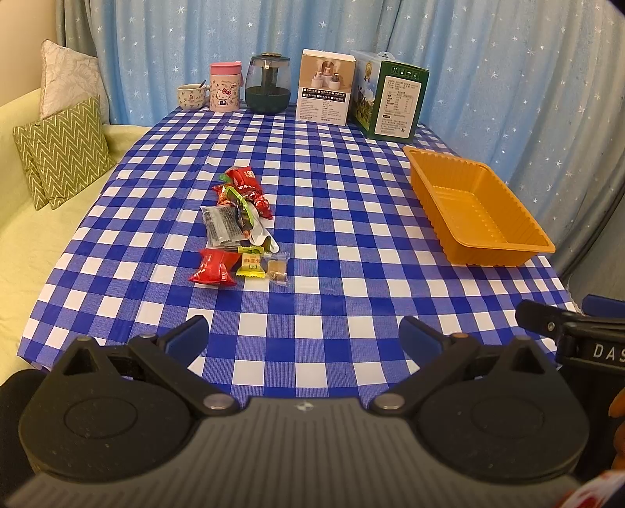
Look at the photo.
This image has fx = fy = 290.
closest to lens, the point at 232,121 or the point at 163,240: the point at 163,240
depth reading for the point at 295,63: 826 mm
the point at 96,137 z-depth: 946 mm
